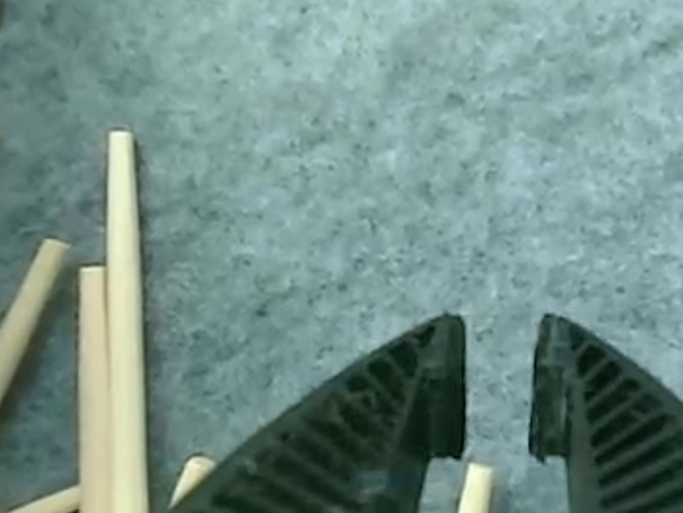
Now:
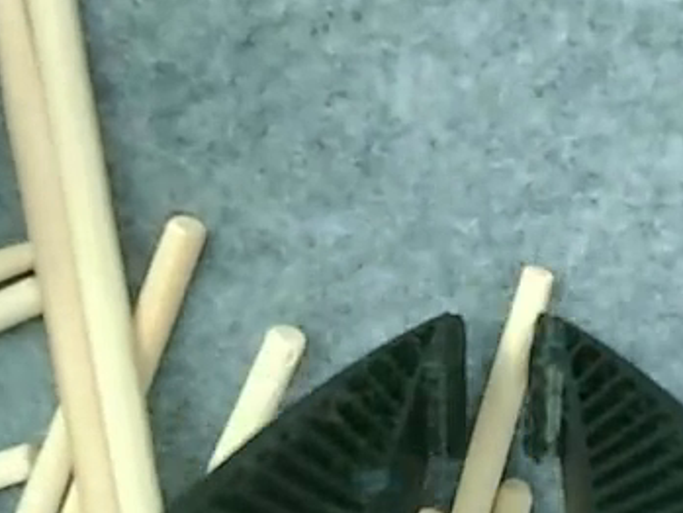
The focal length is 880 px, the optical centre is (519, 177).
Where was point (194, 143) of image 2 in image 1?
[216, 394]
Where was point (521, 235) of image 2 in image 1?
[472, 460]
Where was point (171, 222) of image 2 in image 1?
[190, 461]
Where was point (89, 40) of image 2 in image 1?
[147, 317]
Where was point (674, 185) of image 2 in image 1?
hidden
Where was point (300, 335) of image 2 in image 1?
out of view
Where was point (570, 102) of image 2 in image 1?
[504, 343]
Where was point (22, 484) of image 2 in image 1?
out of view
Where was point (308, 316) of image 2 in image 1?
out of view
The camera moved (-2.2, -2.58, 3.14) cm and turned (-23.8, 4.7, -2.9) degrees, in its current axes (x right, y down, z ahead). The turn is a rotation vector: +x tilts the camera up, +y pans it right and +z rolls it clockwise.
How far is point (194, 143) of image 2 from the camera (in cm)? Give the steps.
In image 1: (216, 394)
Lens distortion: small
Corrected for the turn = (216, 394) rotated by (23.8, -4.7, 2.9) degrees = (134, 6)
Shift in y = 6 - 143 = -137 px
Pixels from centre = 6 - 177 = -171 px
Depth = (focal length * move down - pixels from centre * move ahead) / shift = (880 * (-2.58) - (-171) * 3.14) / (-137) = (-2270.4 - (-536.94)) / (-137) = -1733.46 / (-137) = 12.7 cm
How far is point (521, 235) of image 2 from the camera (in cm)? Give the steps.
In image 1: (472, 460)
Lens distortion: small
Corrected for the turn = (472, 460) rotated by (23.8, -4.7, 2.9) degrees = (397, 81)
Shift in y = 81 - 235 = -154 px
Pixels from centre = 81 - 177 = -96 px
Depth = (focal length * move down - pixels from centre * move ahead) / shift = (880 * (-2.58) - (-96) * 3.14) / (-154) = (-2270.4 - (-301.44)) / (-154) = -1968.96 / (-154) = 12.8 cm
